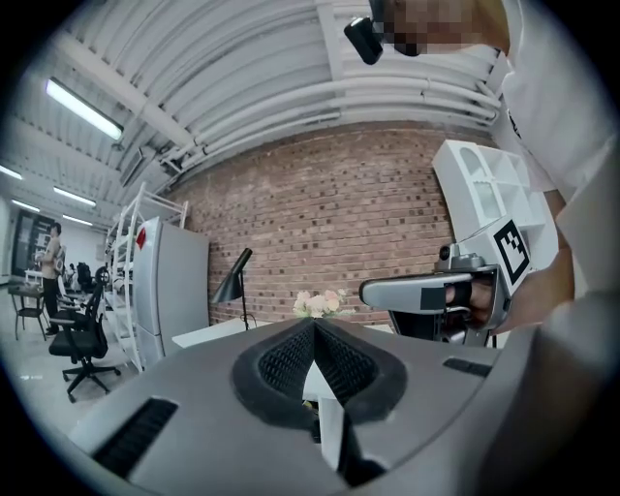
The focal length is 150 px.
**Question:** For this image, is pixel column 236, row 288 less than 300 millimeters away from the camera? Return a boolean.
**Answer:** False

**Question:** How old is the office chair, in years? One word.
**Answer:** Unknown

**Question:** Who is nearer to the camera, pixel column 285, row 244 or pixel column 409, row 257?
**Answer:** Pixel column 409, row 257.

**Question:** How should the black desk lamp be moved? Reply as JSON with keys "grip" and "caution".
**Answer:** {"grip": "hold it gently by the stem or base", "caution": "keep it upright and watch for a cord or a hot shade"}

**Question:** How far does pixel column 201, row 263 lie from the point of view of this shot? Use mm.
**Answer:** 1163 millimeters.

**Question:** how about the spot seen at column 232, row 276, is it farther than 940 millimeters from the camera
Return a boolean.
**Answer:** False

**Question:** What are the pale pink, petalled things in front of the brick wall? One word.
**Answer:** Flowers

